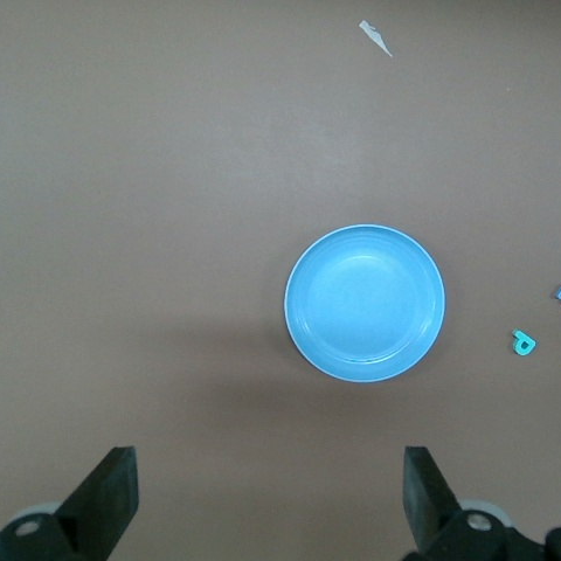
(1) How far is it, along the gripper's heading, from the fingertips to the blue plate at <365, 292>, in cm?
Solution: 41.4 cm
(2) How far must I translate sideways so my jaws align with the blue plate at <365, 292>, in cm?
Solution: 9.2 cm right
